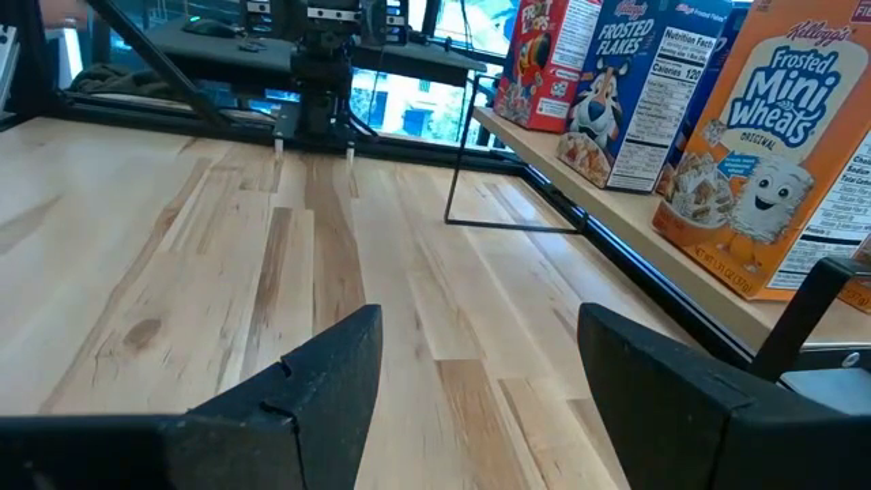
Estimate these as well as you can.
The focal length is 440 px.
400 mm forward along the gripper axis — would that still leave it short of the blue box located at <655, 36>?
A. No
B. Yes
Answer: A. No
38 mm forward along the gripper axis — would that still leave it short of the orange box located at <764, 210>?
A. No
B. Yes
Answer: B. Yes
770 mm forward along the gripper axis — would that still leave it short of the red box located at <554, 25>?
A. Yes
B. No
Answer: B. No
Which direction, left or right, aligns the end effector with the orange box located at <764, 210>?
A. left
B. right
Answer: B. right
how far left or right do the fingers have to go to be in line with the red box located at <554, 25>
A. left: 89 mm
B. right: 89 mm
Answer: B. right: 89 mm
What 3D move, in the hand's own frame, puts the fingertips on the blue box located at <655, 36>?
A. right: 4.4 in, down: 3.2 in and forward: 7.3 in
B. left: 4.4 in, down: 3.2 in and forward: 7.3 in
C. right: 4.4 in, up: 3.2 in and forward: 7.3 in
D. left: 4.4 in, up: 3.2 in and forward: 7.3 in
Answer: C. right: 4.4 in, up: 3.2 in and forward: 7.3 in
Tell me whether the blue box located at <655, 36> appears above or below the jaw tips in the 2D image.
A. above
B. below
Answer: A. above
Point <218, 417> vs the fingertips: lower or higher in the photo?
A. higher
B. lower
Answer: B. lower
